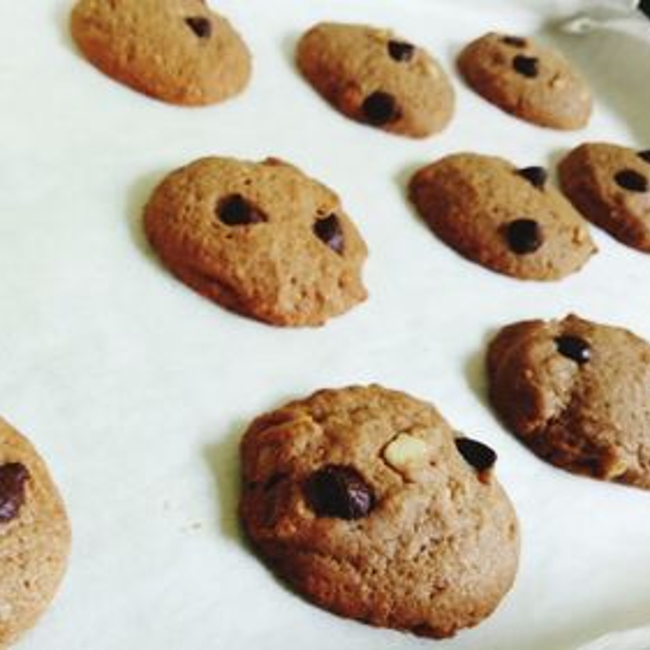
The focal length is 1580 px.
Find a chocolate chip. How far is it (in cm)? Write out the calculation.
Location: (338, 493)
Edge pixels: (306, 484), (373, 503)
Apparent size = √((373 − 306)² + (503 − 484)²) = 70 px
Physical size ≈ 1.1 cm
Distance = focal length × physical size / apparent size = 1580 × 1.1 / 70 = 24.8 cm
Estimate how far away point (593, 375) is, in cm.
28.9
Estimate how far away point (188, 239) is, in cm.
28.3
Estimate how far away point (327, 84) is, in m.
0.34
